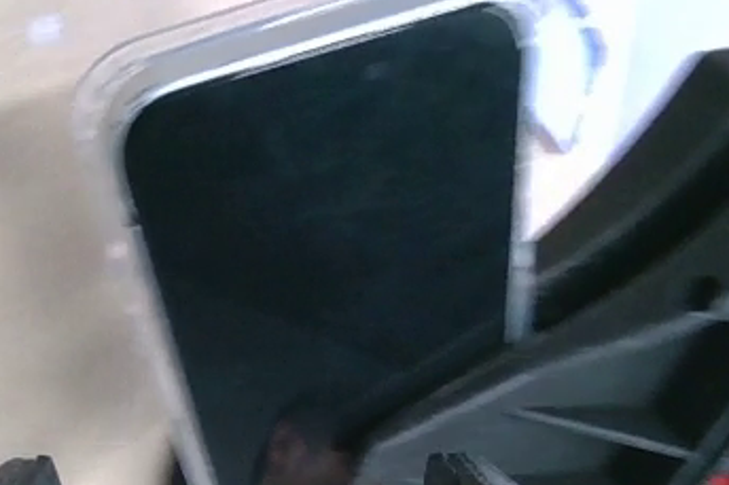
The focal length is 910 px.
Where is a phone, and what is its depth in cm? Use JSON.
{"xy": [308, 130], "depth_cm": 14.3}
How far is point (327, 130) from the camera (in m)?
0.144
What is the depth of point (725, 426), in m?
0.202
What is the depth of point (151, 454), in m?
0.270
